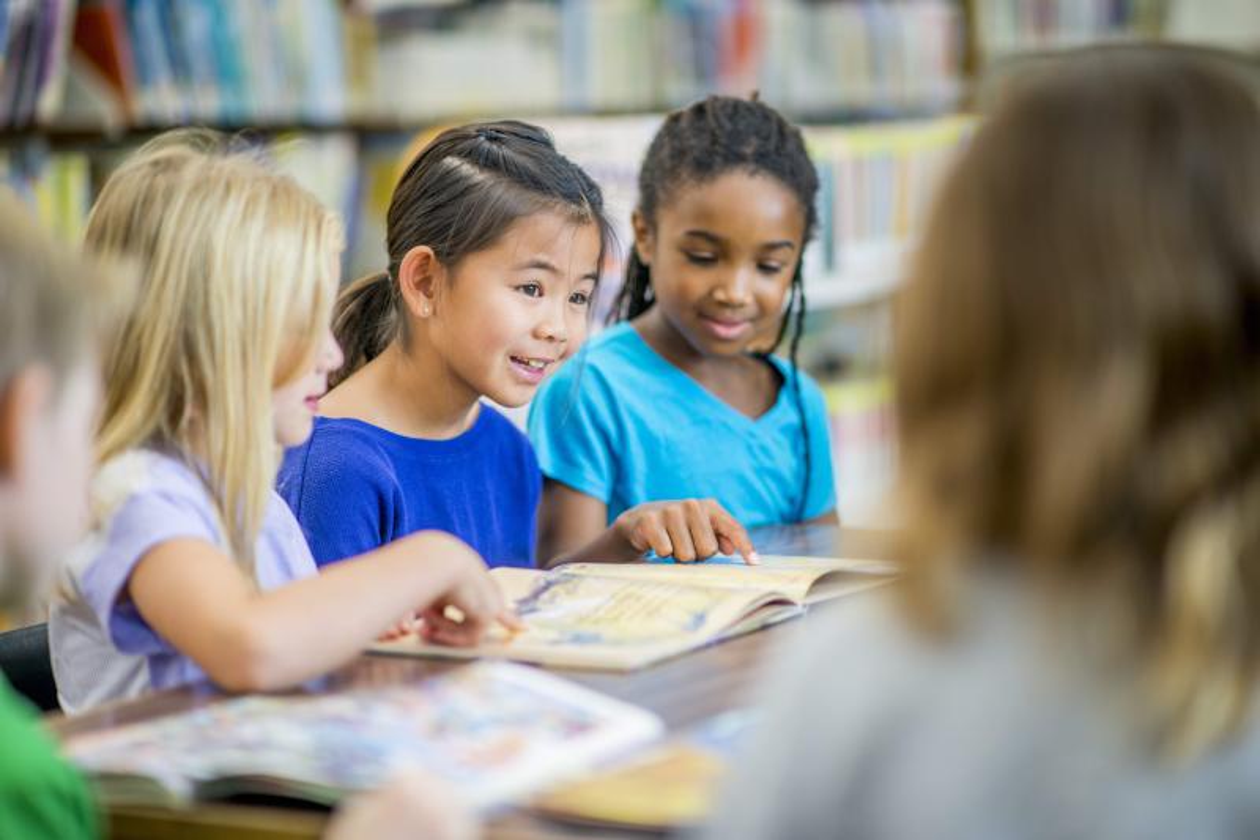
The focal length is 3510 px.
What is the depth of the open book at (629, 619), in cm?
202.7
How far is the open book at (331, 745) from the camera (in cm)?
179.4
